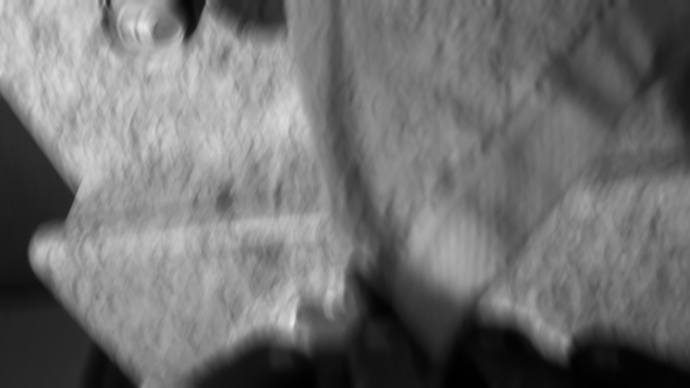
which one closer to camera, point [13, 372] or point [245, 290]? point [245, 290]
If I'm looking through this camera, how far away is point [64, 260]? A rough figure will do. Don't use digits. sixty-three centimetres
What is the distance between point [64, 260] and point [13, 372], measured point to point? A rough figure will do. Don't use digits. one hundred sixty-three centimetres
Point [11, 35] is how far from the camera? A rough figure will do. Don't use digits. sixty centimetres
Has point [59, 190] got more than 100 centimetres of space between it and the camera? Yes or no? yes
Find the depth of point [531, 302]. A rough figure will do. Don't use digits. seventy centimetres
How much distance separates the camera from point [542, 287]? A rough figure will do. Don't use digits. sixty-seven centimetres
